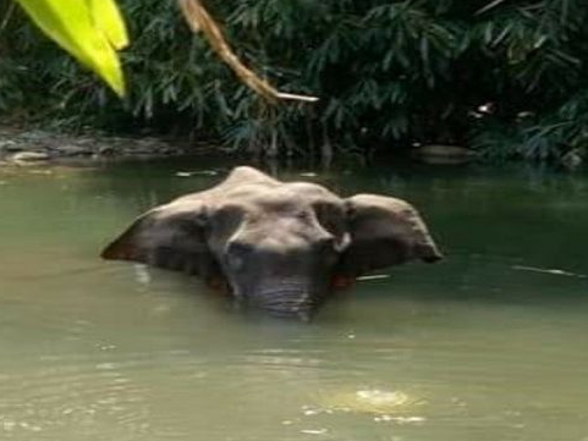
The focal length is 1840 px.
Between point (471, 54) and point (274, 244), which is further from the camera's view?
point (471, 54)

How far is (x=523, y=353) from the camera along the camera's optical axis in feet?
18.9

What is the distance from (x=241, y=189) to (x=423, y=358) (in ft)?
6.54

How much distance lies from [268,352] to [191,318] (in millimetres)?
721

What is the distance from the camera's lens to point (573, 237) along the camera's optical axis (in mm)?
8660

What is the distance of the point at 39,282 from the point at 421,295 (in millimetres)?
1498

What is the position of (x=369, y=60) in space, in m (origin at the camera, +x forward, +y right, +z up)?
(13.75, 0.57, 1.20)

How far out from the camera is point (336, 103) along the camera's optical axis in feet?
44.9

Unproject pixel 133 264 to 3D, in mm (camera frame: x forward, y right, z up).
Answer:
(7680, -670, -184)

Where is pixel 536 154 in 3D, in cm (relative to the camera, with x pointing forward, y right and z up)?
(1309, 172, 47)

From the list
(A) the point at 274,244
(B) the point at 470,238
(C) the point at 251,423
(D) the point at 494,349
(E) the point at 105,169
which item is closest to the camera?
(C) the point at 251,423

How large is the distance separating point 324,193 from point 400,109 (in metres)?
6.42

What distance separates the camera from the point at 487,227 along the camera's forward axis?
9064 millimetres

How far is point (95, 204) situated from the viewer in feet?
33.1

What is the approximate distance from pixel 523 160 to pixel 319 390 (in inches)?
320

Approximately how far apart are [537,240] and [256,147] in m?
5.54

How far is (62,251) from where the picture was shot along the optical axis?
815cm

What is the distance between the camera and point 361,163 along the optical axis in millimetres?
13389

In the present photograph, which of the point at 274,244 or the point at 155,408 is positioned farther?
the point at 274,244

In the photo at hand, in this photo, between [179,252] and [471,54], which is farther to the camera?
[471,54]

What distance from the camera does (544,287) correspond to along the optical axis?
7.13 metres

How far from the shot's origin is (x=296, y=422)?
483 centimetres

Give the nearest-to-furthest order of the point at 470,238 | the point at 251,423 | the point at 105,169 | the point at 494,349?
the point at 251,423, the point at 494,349, the point at 470,238, the point at 105,169
